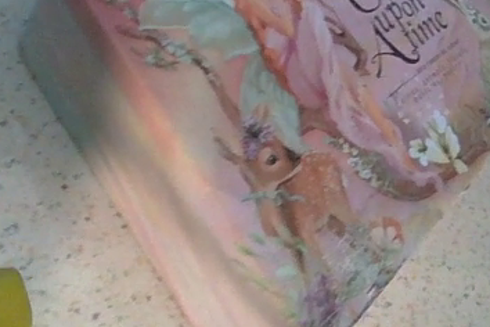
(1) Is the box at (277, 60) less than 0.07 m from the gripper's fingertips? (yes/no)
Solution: No
